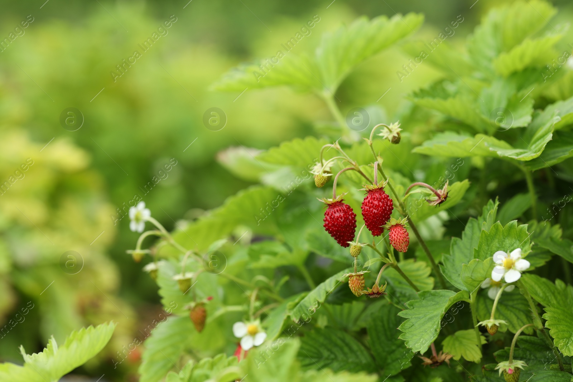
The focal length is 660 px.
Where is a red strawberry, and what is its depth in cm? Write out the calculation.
Pixel: (340, 221)
Endpoints: (334, 200), (347, 246)
Span in the image = √((347 - 334)² + (246 - 200)²) = 48 px
Actual span ≈ 1.5 cm
Distance from the camera = focal length × actual span / span in the image = 660 × 1.5 / 48 = 20.6 cm
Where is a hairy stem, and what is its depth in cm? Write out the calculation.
Pixel: (409, 220)
Endpoints: (371, 133), (445, 289)
Span in the image = √((445 - 371)² + (289 - 133)²) = 173 px
Actual span ≈ 5.4 cm
Distance from the camera = focal length × actual span / span in the image = 660 × 5.4 / 173 = 20.6 cm
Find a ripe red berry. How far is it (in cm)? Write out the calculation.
Pixel: (376, 209)
Endpoints: (376, 187), (376, 235)
Span in the image = 235 - 187 = 48 px
Actual span ≈ 1.4 cm
Distance from the camera = focal length × actual span / span in the image = 660 × 1.4 / 48 = 19.2 cm
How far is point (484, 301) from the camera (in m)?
0.22
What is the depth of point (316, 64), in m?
0.29
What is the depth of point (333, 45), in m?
0.29
